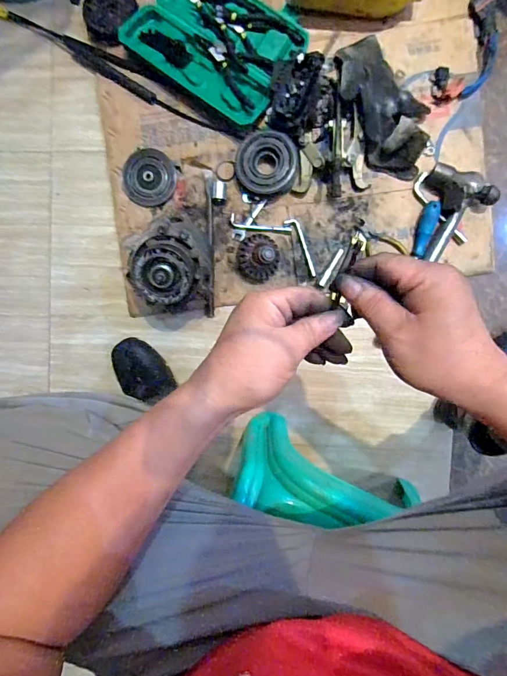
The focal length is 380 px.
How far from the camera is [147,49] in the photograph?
2.327ft

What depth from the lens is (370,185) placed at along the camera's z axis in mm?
713

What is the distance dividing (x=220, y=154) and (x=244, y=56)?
17.2 centimetres

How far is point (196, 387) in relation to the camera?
0.881 feet

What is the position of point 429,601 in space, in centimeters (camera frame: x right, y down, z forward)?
(15.2, 22.7, 33.0)

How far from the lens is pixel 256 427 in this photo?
73.1 centimetres

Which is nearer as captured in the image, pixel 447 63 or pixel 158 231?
pixel 158 231

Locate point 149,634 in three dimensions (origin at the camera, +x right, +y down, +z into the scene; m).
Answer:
(-0.093, 0.265, 0.342)

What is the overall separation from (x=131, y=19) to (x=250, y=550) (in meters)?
0.90

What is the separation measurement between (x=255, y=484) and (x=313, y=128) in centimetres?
62.8

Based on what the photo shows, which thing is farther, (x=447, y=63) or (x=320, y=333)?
(x=447, y=63)

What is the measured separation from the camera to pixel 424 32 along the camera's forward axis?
692 millimetres

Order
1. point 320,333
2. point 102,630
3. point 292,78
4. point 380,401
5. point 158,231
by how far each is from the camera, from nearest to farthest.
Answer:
point 320,333, point 102,630, point 158,231, point 292,78, point 380,401

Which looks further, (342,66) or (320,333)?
(342,66)

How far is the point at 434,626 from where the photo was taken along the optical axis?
32.6 centimetres

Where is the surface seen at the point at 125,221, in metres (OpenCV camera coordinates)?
(-0.251, -0.228, 0.751)

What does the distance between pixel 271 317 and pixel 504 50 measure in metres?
0.77

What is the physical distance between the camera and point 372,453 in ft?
2.50

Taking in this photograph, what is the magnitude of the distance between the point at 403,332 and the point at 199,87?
2.233 ft

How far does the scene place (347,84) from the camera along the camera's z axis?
25.21 inches

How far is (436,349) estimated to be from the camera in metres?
0.24

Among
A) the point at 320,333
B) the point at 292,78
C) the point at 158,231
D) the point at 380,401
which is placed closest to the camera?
the point at 320,333

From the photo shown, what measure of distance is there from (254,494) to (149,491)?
318 millimetres
